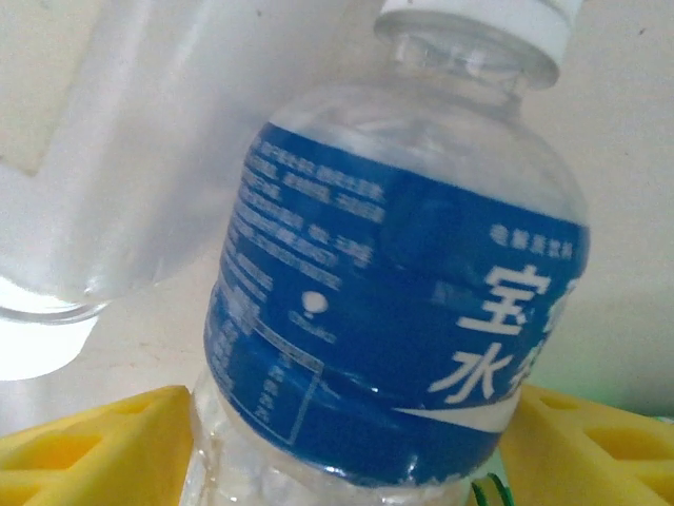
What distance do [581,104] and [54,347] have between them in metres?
0.135

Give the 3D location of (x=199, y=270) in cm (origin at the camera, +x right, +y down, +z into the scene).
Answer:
(-3.9, 0.5, 11.8)

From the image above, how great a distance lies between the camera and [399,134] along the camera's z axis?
0.064 m

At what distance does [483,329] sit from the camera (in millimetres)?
62

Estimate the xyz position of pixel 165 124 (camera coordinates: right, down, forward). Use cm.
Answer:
(-4.4, -3.3, 10.7)

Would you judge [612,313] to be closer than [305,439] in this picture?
No

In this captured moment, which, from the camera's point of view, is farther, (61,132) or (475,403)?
(61,132)

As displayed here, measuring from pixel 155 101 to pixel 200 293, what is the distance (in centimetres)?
5.3

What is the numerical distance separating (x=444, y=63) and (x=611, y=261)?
0.251 feet

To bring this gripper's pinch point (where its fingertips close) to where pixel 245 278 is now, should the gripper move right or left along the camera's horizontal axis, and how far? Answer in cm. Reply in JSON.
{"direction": "left", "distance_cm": 1.7}

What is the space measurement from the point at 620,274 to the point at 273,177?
10.3cm

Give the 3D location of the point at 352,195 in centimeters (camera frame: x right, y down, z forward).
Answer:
(0.2, -0.8, 6.1)

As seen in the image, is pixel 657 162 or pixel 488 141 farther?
pixel 657 162

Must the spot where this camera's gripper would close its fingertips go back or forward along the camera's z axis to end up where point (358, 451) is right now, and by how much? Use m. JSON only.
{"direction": "back", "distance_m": 0.030}

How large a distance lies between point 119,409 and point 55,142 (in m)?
0.073

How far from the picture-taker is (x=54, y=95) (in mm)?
105

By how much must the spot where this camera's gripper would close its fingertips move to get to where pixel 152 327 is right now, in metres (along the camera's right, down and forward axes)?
(-0.057, -0.012, 0.030)

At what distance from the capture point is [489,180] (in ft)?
0.202

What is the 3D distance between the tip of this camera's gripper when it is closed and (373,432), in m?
0.031

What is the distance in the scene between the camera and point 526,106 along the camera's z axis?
102 millimetres

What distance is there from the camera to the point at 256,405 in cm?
6.9

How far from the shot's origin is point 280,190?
0.067 m

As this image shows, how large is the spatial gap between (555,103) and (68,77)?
0.403ft

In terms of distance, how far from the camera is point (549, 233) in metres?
0.063

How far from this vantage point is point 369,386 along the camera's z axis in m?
0.062
